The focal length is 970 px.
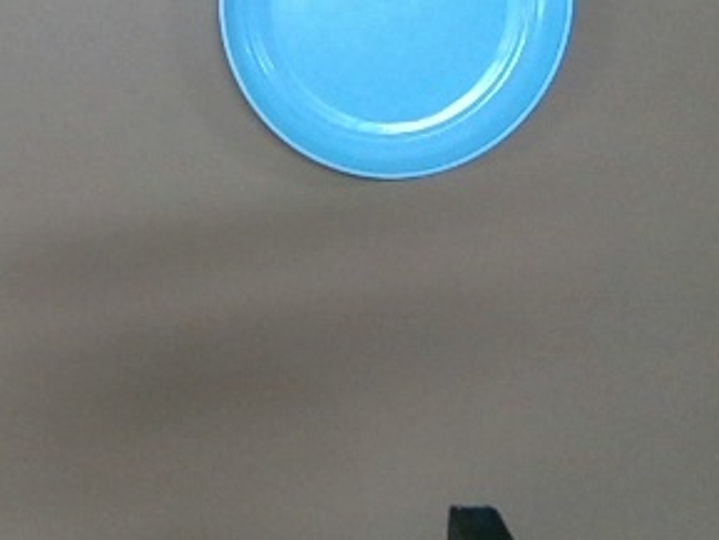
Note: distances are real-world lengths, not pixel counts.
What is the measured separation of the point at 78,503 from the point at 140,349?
10.9 cm

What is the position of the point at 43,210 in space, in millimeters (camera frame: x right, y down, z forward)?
(-187, -35, 552)

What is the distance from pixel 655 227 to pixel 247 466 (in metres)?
0.288

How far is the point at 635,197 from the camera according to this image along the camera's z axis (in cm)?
60.4

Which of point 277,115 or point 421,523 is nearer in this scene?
point 277,115

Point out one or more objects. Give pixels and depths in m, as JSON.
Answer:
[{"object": "empty blue plate", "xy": [394, 1], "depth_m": 0.542}]

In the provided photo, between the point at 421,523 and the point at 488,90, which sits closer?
the point at 488,90

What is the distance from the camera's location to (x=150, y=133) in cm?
54.9

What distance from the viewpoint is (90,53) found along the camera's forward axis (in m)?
0.532

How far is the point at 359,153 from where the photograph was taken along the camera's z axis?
55.6 centimetres

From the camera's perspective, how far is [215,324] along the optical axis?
23.05 inches

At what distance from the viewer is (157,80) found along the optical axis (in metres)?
0.542

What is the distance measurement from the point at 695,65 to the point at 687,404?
0.210 m

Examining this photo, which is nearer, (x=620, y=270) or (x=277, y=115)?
(x=277, y=115)

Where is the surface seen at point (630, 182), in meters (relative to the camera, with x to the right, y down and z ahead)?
(0.160, -0.054, 0.601)

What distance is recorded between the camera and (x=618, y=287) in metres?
0.617

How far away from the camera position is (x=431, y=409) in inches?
24.41

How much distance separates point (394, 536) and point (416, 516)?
19 mm
